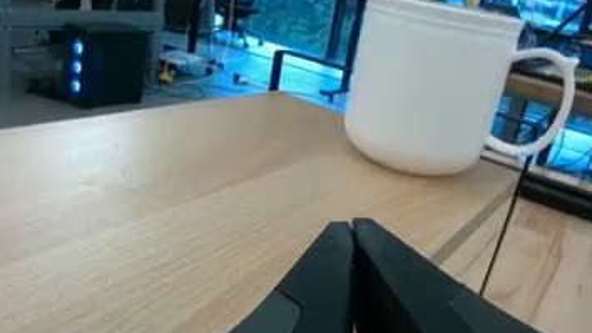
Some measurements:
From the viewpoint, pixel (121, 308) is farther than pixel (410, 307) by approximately 8.8 cm.
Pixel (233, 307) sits 16.7 cm from the camera.
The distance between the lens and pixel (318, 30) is 473.5 cm.
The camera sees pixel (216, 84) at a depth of 366.6 cm.
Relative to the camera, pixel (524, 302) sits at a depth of 49.2 cm.
